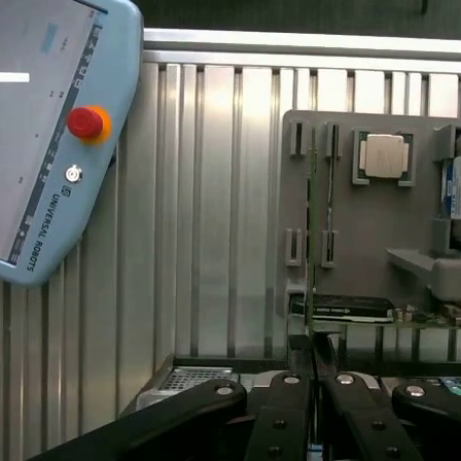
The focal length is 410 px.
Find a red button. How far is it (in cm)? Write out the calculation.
Position in the image: (84, 121)
Endpoints: (67, 122), (102, 122)
Apparent size = 102 - 67 = 35 px
Physical size ≈ 3.0 cm
Depth = focal length * physical size / apparent size = 410 * 3.0 / 35 = 35.1 cm
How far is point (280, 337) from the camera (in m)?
0.434
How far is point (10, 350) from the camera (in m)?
0.428
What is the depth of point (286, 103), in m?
0.428
